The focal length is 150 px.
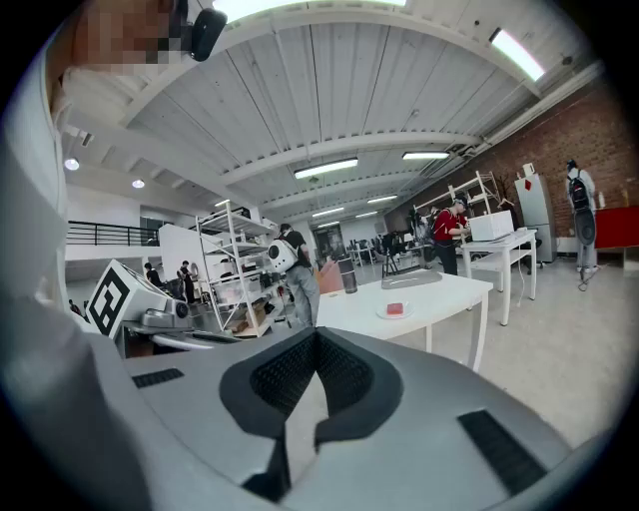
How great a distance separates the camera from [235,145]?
1826 millimetres

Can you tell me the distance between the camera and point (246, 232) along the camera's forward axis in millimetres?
3053

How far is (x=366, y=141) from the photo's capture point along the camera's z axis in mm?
2171

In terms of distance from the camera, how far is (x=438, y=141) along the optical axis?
213.1 cm

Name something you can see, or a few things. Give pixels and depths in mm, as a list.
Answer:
- meat (394,309): 521 mm

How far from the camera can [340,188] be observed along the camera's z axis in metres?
4.161

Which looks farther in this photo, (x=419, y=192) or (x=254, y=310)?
(x=419, y=192)

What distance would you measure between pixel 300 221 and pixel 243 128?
3.543 m

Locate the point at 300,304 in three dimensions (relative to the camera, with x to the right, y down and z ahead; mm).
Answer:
(-267, 738, 2062)

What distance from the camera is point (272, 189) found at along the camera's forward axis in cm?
358.3

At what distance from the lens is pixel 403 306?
554 mm

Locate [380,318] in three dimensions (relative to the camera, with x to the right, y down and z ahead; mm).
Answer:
(239, 255, 532)

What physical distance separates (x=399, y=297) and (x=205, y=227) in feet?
8.409

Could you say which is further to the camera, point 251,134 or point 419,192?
point 419,192

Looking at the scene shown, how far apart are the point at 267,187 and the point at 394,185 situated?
4092 millimetres

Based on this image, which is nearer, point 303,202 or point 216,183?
point 216,183

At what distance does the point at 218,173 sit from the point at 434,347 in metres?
3.907

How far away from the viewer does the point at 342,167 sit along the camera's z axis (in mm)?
2560
